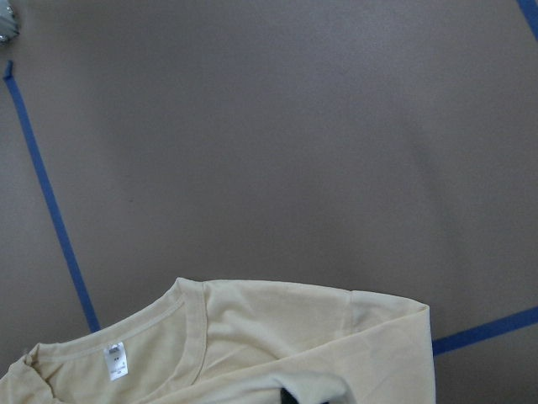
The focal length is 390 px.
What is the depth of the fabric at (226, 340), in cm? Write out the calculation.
Actual size ≈ 28.6 cm
Opposite edges: (73, 340), (429, 340)
Size in pixels = 429 − 73 = 356 px
Distance = focal length × actual size / size in pixels = 390 × 28.6 / 356 = 31.3 cm
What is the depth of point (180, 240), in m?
0.314
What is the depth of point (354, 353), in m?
0.277
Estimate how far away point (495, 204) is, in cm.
26.1
